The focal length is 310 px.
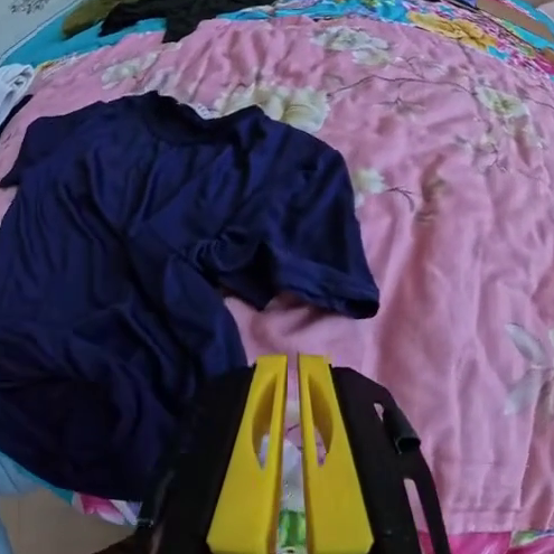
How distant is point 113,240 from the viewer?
301 mm

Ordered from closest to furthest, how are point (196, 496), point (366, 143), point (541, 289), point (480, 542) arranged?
1. point (196, 496)
2. point (480, 542)
3. point (541, 289)
4. point (366, 143)

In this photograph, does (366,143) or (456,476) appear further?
(366,143)

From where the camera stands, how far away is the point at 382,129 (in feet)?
1.115

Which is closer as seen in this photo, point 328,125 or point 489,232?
point 489,232

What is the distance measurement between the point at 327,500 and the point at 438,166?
344 millimetres

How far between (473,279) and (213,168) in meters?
0.270

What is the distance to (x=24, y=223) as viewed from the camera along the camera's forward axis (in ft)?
1.083

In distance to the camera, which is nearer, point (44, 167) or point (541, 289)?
point (541, 289)

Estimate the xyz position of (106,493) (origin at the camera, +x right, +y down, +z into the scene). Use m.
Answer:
(-0.151, 0.175, 0.202)

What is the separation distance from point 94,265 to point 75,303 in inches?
1.66

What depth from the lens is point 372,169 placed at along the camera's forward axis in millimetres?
306

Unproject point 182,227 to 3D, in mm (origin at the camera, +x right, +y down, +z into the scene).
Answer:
(-87, -48, 289)

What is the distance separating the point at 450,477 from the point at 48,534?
1.140 metres

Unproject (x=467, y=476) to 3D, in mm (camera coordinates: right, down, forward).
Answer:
(142, 137, 171)

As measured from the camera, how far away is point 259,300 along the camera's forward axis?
25.0 centimetres

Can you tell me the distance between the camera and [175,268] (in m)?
0.235

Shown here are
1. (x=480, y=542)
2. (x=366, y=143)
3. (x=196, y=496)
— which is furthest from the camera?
(x=366, y=143)

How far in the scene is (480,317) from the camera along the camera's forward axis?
0.737 feet

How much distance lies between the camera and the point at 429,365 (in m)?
0.208

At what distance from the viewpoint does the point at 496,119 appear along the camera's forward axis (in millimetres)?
364

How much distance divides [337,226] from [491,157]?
9.54 inches

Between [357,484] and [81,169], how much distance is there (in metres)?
0.444
